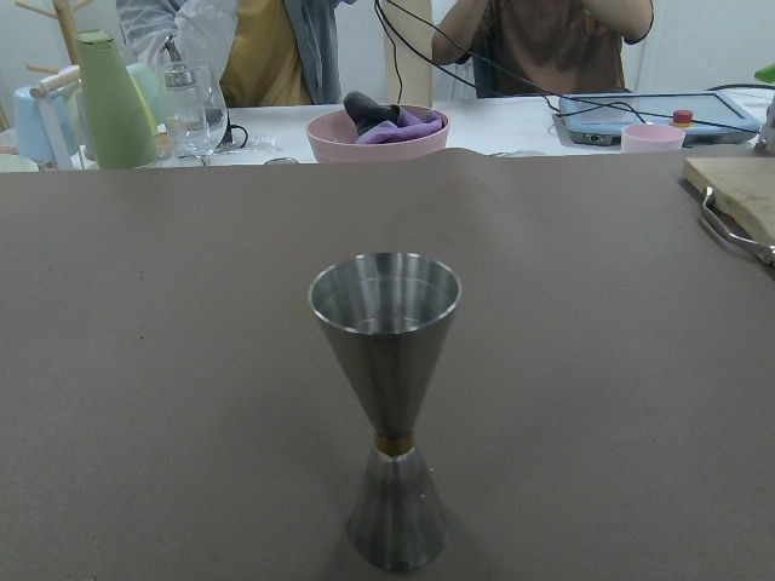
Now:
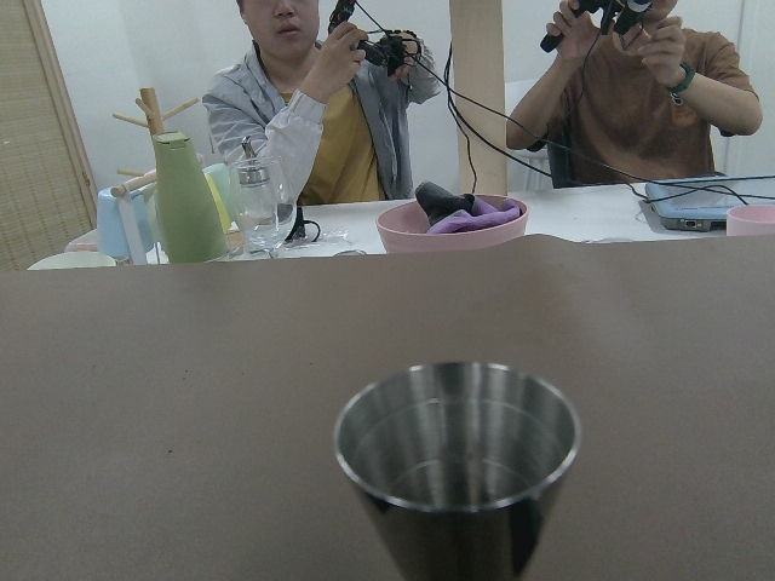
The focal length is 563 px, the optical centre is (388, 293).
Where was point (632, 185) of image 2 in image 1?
[548, 98]
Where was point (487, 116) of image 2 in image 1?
[413, 23]
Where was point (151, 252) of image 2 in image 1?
[76, 155]
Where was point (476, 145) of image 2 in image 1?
[402, 52]
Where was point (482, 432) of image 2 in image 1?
[403, 299]
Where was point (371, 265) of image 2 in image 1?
[303, 174]
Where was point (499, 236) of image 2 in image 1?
[422, 148]
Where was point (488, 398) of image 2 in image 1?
[407, 276]
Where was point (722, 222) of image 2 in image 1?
[619, 138]
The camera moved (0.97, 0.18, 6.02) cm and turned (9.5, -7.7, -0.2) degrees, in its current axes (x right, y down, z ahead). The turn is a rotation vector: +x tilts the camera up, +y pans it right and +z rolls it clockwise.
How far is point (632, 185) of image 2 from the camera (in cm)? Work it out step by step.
Same point in image 1: (548, 98)
Lens distortion: small
Corrected for the turn = (548, 98) rotated by (-9.5, 7.7, 0.2) degrees = (625, 192)
Disparity in x = 625 - 632 = -7 px, too small to triangulate
Depth ≈ 113.8 cm
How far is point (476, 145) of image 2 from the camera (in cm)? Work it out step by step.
Same point in image 1: (402, 52)
Lens distortion: small
Corrected for the turn = (402, 52) rotated by (-9.5, 7.7, 0.2) degrees = (476, 154)
Disparity in y = 154 - 145 = 9 px, too small to triangulate
Depth ≈ 109.5 cm
